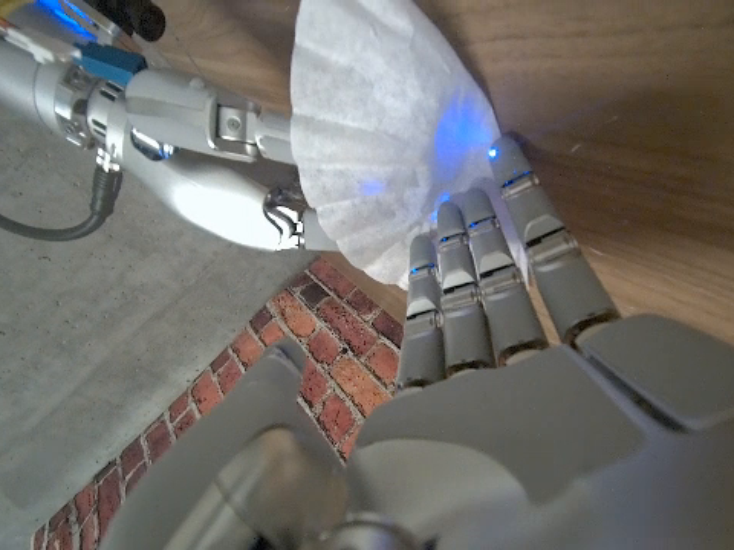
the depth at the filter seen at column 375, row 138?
about 14.8 cm

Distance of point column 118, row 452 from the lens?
about 93.1 cm

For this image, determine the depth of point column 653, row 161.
about 11.2 cm

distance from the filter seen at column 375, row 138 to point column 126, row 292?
about 87.6 cm

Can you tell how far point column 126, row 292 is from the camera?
about 82.9 cm

